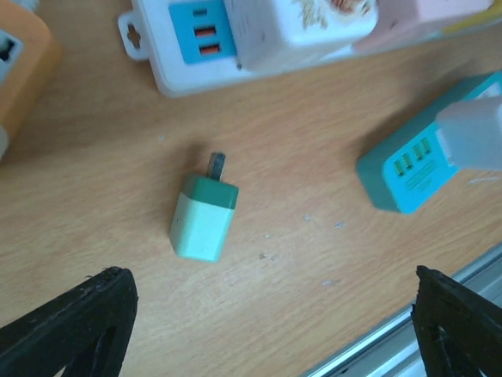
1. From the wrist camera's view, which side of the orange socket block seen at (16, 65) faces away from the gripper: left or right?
left
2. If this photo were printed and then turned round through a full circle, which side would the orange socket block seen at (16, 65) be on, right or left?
left
